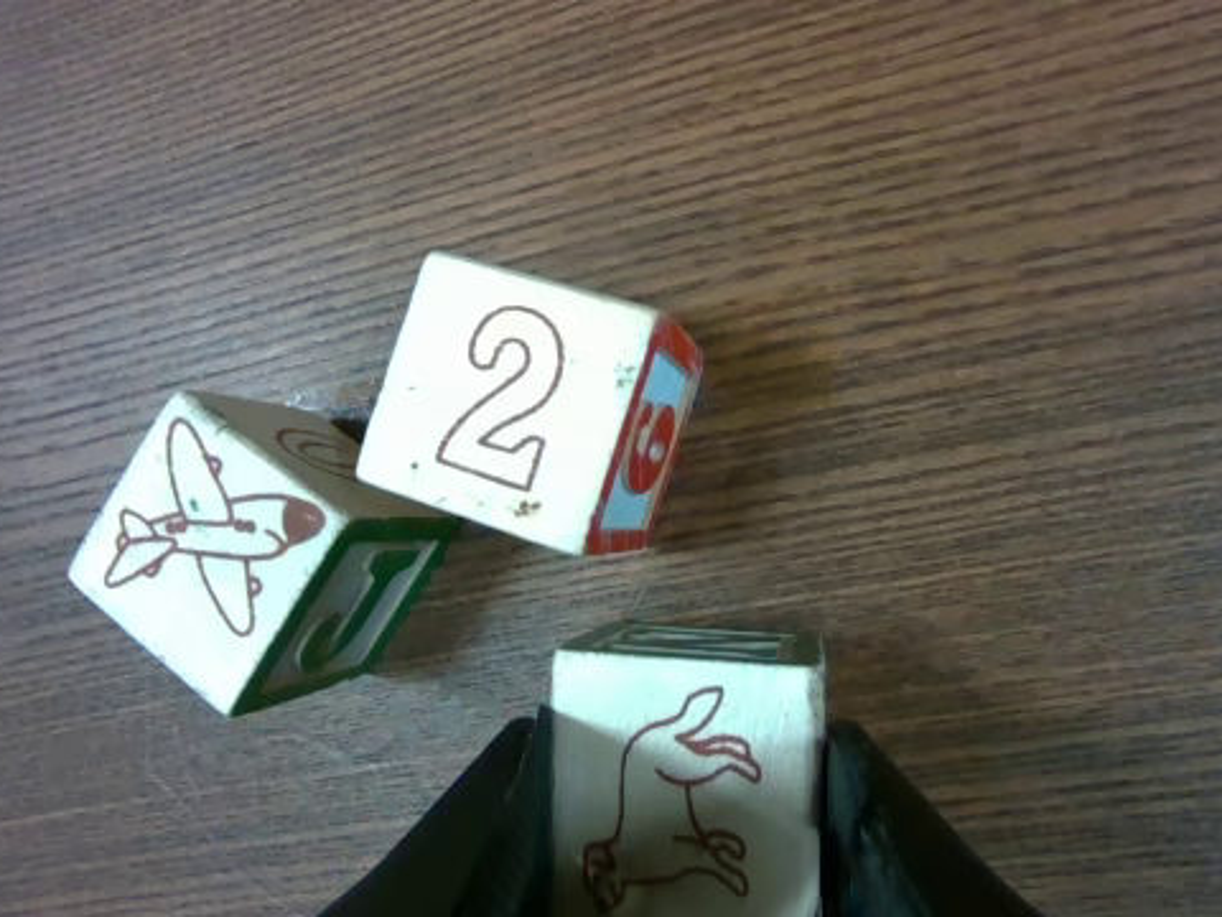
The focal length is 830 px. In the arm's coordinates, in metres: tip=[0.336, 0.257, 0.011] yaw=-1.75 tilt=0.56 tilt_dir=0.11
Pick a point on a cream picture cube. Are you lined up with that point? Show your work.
Cream picture cube: pixel (686, 701)
Where the gripper would land: (685, 759)
Error right in the image ≈ 0.002 m
Error up in the image ≈ 0.008 m
Image right, in the arm's axes = (cos(yaw), sin(yaw)) = (cos(-1.75), sin(-1.75)) = (-0.178, -0.984)
Image up, in the arm's axes = (-sin(yaw), cos(yaw)) = (0.984, -0.178)
Move = error right × image right + error up × image up = 0.002 × (-0.178, -0.984) + 0.008 × (0.984, -0.178) = (0.008, -0.003) m
New position = tip + move = (0.336, 0.257) + (0.008, -0.003) = (0.344, 0.254) m
Distance to move = √(0.008² + (-0.003)²) = 0.009 m
Lined up (within 0.02 m)? 0.009 < 0.02, so yes
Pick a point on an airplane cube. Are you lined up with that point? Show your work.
Airplane cube: pixel (255, 561)
Where the gripper would land: (685, 759)
Error right in the image ≈ -0.052 m
Error up in the image ≈ 0.022 m
Image right, in the arm's axes = (cos(yaw), sin(yaw)) = (cos(-1.75), sin(-1.75)) = (-0.178, -0.984)
Image up, in the arm's axes = (-sin(yaw), cos(yaw)) = (0.984, -0.178)
Move = error right × image right + error up × image up = -0.052 × (-0.178, -0.984) + 0.022 × (0.984, -0.178) = (0.031, 0.047) m
New position = tip + move = (0.336, 0.257) + (0.031, 0.047) = (0.367, 0.304) m
Distance to move = √(0.031² + 0.047²) = 0.056 m
Lined up (within 0.02 m)? 0.056 ≥ 0.02, so no
